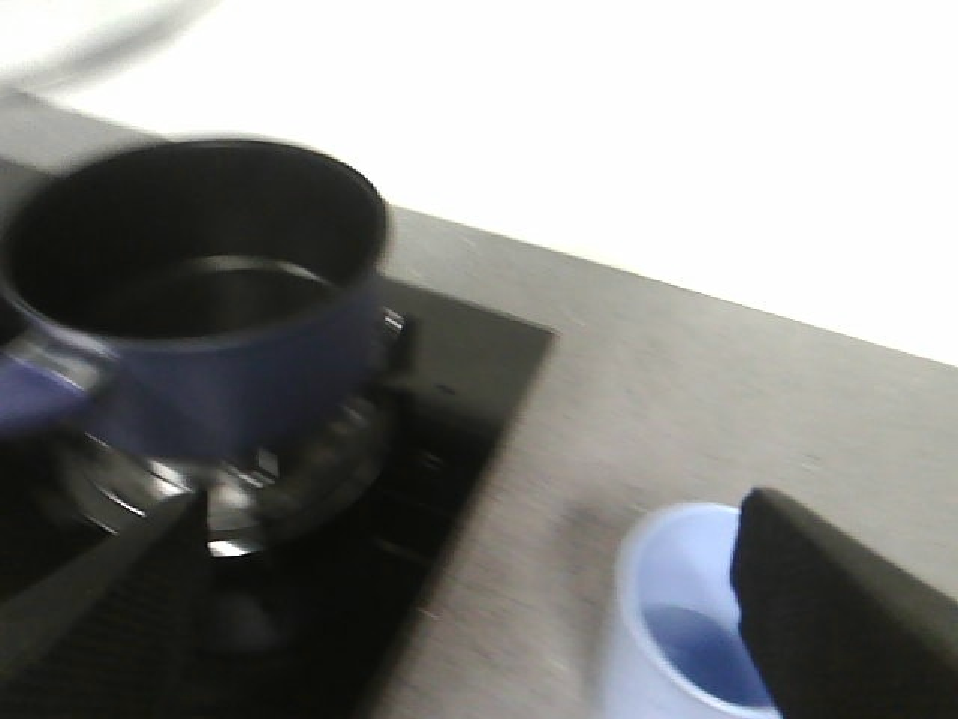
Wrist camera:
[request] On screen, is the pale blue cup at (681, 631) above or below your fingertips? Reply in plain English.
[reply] In the picture, the pale blue cup at (681, 631) is below the fingertips.
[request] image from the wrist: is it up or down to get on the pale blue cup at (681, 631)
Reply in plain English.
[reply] Judging by the wrist camera, the tool tip reaches alignment with the pale blue cup at (681, 631) by moving down.
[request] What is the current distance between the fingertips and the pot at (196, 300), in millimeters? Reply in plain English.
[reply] From the fingertips, the distance to the pot at (196, 300) comes to 329 mm.
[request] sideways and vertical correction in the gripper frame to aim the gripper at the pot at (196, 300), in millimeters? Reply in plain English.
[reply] To line the gripper up with the pot at (196, 300) in its own frame, it should move 153 mm to the left and 48 mm down.
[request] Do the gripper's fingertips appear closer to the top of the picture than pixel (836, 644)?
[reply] Yes.
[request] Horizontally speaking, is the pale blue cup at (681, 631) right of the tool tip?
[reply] Yes
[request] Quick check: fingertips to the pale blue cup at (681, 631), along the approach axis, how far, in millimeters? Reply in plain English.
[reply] Ignoring sideways offset, the pale blue cup at (681, 631) is ahead of the fingertips along the approach axis by 159 mm.
